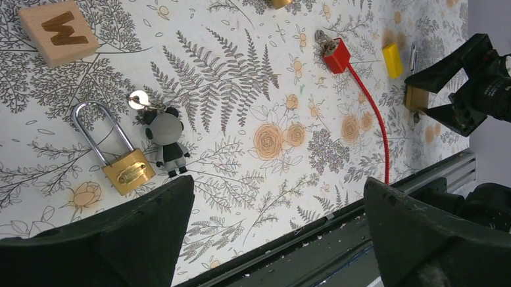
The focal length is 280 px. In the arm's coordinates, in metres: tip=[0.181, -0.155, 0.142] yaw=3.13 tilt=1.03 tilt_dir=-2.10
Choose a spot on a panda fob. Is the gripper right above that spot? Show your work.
Panda fob: pixel (166, 139)
Going straight down, the gripper lands at: (187, 162)
Gap right in the image ≈ -0.019 m
Gap up in the image ≈ 0.020 m
Image right, in the arm's axes = (cos(yaw), sin(yaw)) = (cos(3.13), sin(3.13)) = (-1.000, 0.012)
Image up, in the arm's axes = (-sin(yaw), cos(yaw)) = (-0.012, -1.000)
Move = gap right × image right + gap up × image up = -0.019 × (-1.000, 0.012) + 0.020 × (-0.012, -1.000) = (0.019, -0.020) m
Goal = tip + move = (0.181, -0.155) + (0.019, -0.020) = (0.200, -0.175) m
Distance to move = √(0.019² + (-0.020)²) = 0.028 m
Lined up (within 0.02 m)? 0.028 ≥ 0.02, so no
